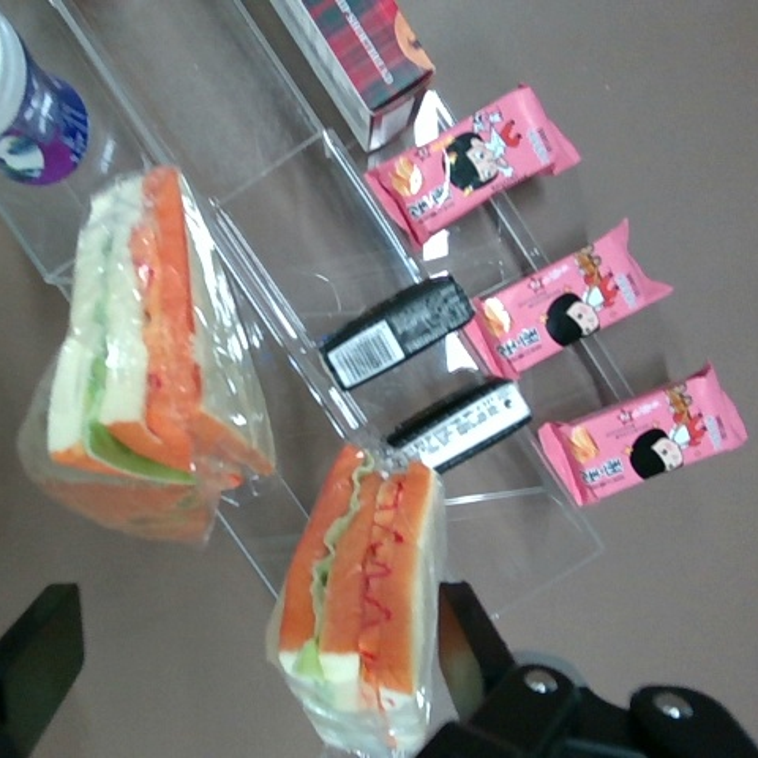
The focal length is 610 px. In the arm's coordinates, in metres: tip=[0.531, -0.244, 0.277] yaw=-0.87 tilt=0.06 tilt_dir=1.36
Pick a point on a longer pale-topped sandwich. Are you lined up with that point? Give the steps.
Longer pale-topped sandwich: pixel (152, 363)
Where the gripper would land: (308, 423)
Offset right in the image ≈ -0.039 m
Offset up in the image ≈ 0.056 m
Image right, in the arm's axes = (cos(yaw), sin(yaw)) = (cos(-0.87), sin(-0.87)) = (0.645, -0.764)
Image up, in the arm's axes = (-sin(yaw), cos(yaw)) = (0.764, 0.645)
Move = offset right * image right + offset up * image up = -0.039 * (0.645, -0.764) + 0.056 * (0.764, 0.645) = (0.018, 0.066) m
Goal = tip + move = (0.531, -0.244) + (0.018, 0.066) = (0.549, -0.178) m
Distance to move = sqrt(0.018^2 + 0.066^2) = 0.068 m
Lined up (within 0.02 m)? 0.068 >= 0.02, so no
